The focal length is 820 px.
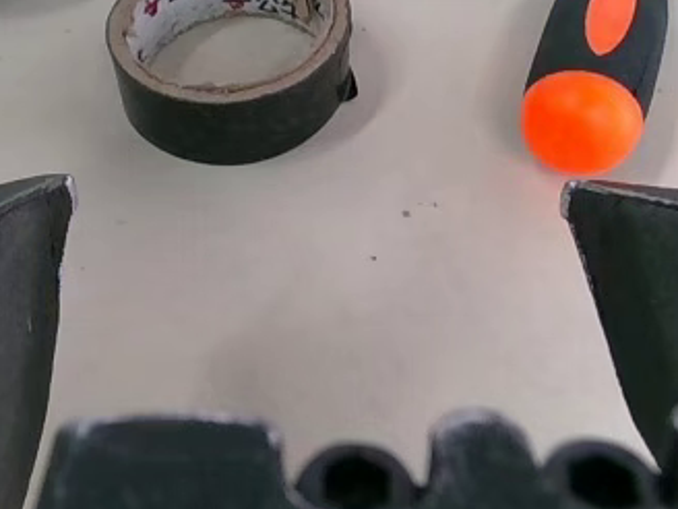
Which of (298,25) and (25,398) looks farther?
(298,25)

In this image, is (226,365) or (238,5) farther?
(238,5)

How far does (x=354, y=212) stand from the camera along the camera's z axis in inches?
6.50

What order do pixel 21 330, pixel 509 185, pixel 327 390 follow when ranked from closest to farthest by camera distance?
pixel 21 330 < pixel 327 390 < pixel 509 185

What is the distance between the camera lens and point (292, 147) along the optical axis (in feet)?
0.56

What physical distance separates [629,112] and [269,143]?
0.226 feet

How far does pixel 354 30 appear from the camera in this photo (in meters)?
0.20

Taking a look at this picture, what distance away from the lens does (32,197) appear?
8.8 centimetres

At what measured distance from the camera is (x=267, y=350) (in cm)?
14.7

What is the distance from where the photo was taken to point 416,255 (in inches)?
6.31

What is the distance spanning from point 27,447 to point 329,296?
8.1 centimetres

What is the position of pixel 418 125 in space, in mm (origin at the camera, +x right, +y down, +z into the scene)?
(17, -29, 179)

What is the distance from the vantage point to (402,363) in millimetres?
147

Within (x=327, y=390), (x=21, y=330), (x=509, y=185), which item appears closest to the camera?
(x=21, y=330)

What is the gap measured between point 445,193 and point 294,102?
36 millimetres

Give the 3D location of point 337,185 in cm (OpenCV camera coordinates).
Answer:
(0.0, -1.5, 16.8)

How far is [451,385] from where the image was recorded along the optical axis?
0.14 metres

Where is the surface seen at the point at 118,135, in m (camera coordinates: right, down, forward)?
(-0.048, -0.026, 0.175)

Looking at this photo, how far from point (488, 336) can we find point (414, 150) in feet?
0.15

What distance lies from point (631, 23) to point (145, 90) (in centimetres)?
9.7

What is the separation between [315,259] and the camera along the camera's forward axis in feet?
0.52

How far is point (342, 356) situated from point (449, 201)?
0.04 meters

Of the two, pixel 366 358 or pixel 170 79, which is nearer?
pixel 366 358
